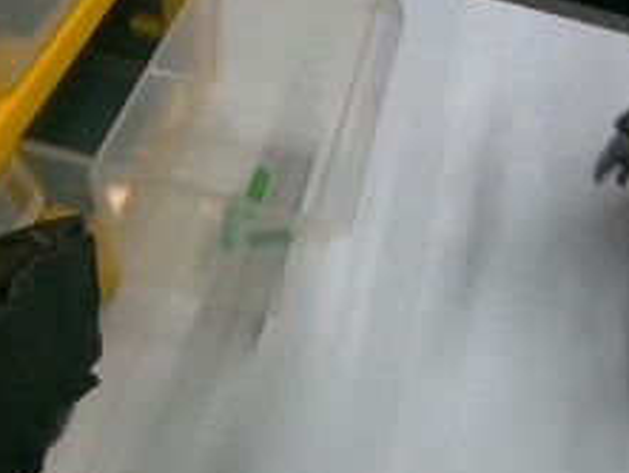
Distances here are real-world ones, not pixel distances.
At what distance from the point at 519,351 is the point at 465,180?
96mm

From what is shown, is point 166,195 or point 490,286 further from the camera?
point 490,286

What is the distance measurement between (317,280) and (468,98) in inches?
6.04

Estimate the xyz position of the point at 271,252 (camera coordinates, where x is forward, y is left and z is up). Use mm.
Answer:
(209, 14, -5)

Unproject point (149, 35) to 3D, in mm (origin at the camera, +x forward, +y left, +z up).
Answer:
(304, 81, 99)

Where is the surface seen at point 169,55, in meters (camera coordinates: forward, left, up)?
(0.229, 0.053, 0.067)

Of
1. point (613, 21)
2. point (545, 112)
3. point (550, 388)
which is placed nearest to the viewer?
point (550, 388)

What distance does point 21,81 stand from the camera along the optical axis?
0.588 feet

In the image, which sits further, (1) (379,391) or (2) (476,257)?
(2) (476,257)

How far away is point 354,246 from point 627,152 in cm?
13.1

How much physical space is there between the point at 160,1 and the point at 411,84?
152mm

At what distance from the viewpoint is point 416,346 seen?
278mm

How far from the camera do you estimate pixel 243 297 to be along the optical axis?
0.822 ft

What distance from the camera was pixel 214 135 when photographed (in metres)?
0.322

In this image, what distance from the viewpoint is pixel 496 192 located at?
0.327 meters

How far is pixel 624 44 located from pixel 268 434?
341 mm

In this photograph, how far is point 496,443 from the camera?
0.260 metres

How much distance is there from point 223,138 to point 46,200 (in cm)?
12.7

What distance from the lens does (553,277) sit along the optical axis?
0.304 metres

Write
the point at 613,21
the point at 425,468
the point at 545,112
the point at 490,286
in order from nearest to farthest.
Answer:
the point at 425,468
the point at 490,286
the point at 545,112
the point at 613,21

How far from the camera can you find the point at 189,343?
0.881 ft

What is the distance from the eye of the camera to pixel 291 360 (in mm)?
269
